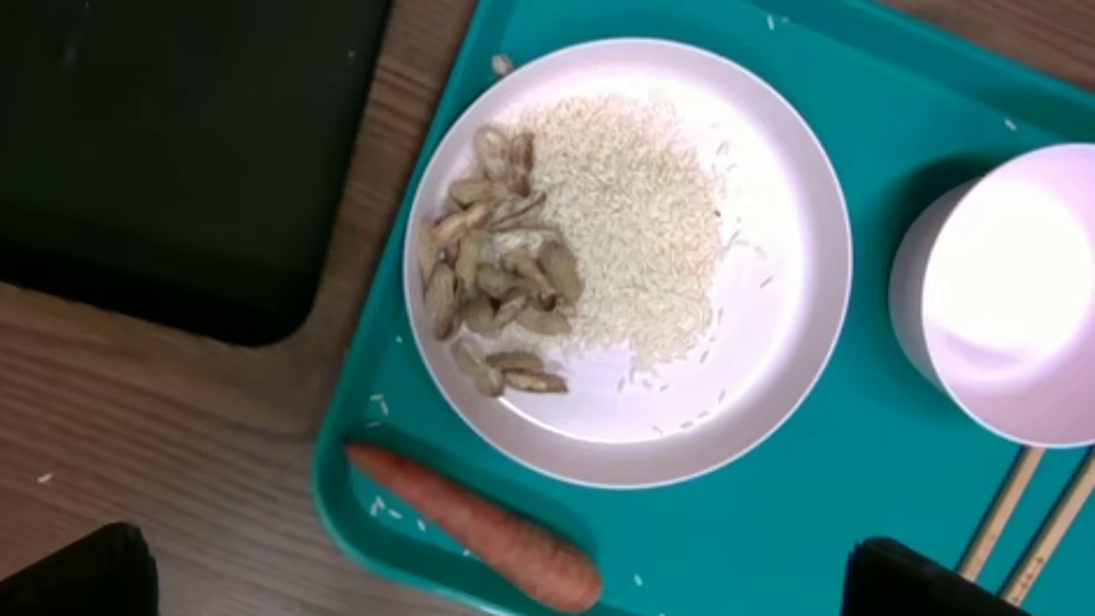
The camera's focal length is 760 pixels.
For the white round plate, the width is 18.7cm.
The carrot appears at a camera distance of 32.0cm.
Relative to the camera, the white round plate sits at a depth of 33.8cm.
